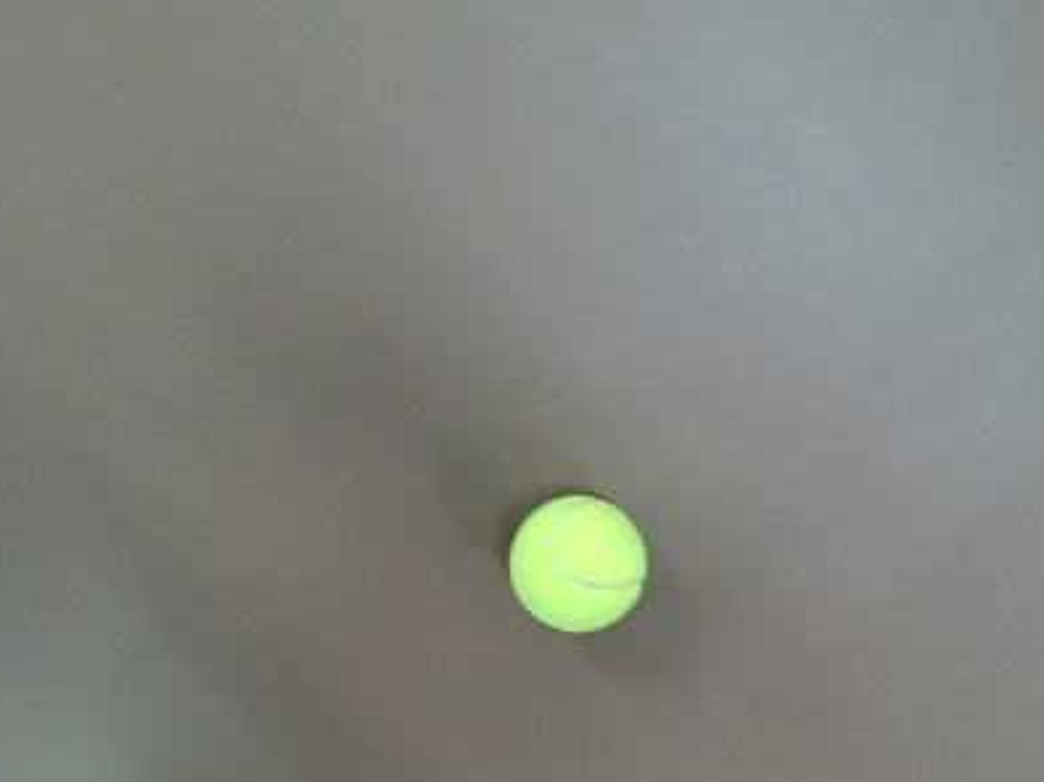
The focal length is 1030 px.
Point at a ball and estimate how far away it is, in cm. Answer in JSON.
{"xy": [577, 564], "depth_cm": 49.0}
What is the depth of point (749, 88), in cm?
46.6
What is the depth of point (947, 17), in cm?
45.1
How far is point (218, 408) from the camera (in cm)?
52.5
